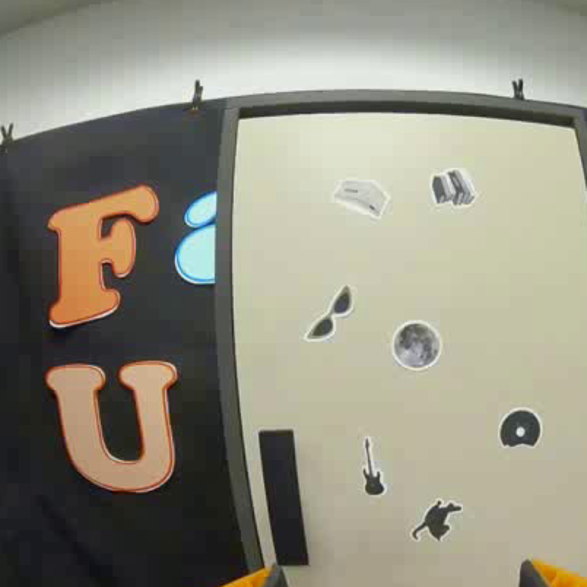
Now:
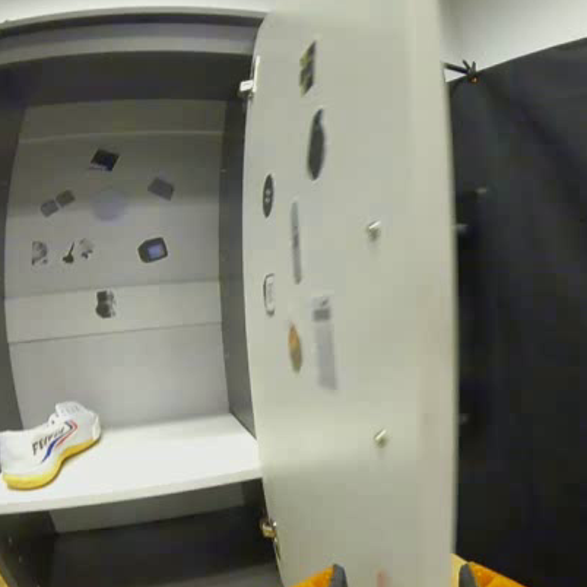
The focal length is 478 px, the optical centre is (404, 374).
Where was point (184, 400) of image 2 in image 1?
hidden
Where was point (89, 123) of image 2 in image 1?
hidden
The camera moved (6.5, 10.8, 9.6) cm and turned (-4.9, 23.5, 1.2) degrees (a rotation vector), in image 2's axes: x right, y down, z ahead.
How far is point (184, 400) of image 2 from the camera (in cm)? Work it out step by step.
Match in image 1: hidden, so can't triangulate
Depth ≈ 66.5 cm
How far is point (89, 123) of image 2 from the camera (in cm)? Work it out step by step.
Match in image 1: hidden, so can't triangulate
Depth ≈ 51.3 cm
